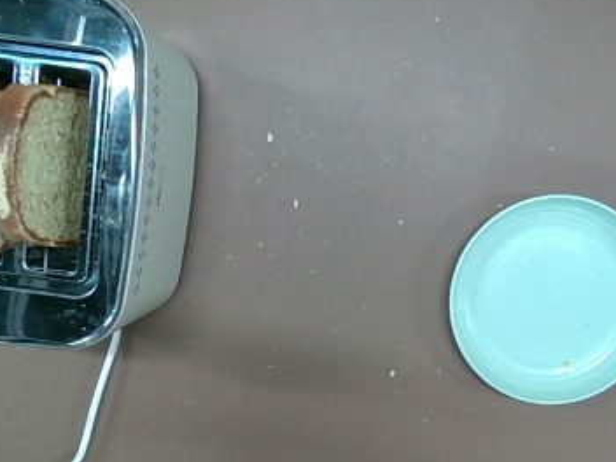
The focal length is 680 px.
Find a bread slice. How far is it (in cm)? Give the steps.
Location: (39, 146)
Opposite edges: (30, 244), (45, 84)
Span in the image = √((45 − 30)² + (244 − 84)²) = 161 px
True span ≈ 10.3 cm
Depth = focal length × true span ÷ span in the image = 680 × 10.3 ÷ 161 = 43.5 cm
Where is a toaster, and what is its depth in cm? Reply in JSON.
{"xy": [27, 27], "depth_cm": 44.0}
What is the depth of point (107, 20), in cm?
44.2
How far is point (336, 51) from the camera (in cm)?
61.9
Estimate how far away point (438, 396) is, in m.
0.665
